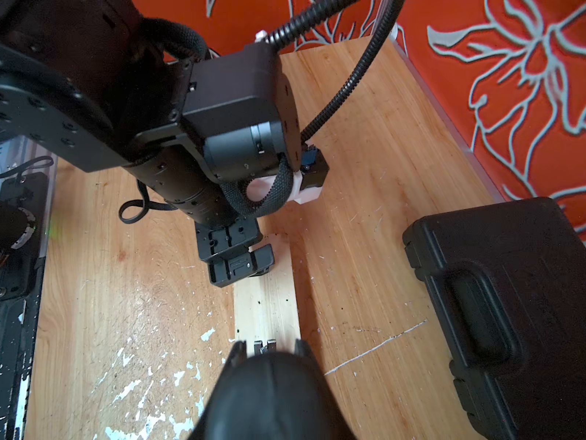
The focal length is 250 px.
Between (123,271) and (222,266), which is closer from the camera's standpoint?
(222,266)

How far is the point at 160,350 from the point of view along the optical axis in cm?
31.7

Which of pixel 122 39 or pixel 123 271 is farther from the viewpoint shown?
pixel 123 271

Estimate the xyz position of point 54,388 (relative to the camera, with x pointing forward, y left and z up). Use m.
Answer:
(0.292, 0.306, -0.201)

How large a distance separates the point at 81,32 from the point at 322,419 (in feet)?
0.531

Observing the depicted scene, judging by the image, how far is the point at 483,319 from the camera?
1.027 ft

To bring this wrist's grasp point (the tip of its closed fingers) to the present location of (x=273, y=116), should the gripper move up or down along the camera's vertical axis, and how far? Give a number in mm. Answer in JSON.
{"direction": "up", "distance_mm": 100}

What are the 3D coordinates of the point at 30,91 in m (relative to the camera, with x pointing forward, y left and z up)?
(0.090, 0.108, 0.049)

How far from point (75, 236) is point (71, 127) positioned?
14.21 inches

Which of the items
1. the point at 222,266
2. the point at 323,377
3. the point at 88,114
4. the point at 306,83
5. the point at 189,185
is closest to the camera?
the point at 323,377

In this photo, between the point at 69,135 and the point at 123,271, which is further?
the point at 123,271

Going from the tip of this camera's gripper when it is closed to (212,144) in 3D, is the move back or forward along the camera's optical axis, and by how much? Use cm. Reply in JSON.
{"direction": "forward", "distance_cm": 4.2}

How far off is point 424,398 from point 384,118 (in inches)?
16.51

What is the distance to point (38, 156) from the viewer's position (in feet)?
1.343

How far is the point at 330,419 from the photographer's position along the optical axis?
0.208ft

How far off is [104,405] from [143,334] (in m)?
0.082

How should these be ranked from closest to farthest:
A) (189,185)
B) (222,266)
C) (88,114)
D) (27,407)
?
1. (88,114)
2. (189,185)
3. (222,266)
4. (27,407)

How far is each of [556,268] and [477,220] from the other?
3.61 inches

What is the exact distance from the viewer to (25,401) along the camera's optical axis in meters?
0.286

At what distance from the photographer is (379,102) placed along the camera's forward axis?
50.1 centimetres

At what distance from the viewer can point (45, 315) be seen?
0.320m

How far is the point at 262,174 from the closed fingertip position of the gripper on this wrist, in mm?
99

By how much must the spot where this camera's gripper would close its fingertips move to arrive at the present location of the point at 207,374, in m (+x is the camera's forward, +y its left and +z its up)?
(0.216, 0.103, -0.136)

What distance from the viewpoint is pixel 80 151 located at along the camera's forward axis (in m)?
0.119

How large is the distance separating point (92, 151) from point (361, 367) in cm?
35.2

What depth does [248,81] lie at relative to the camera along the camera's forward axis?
0.397 ft

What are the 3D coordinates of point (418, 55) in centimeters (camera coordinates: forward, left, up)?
(54.8, -26.7, 33.1)
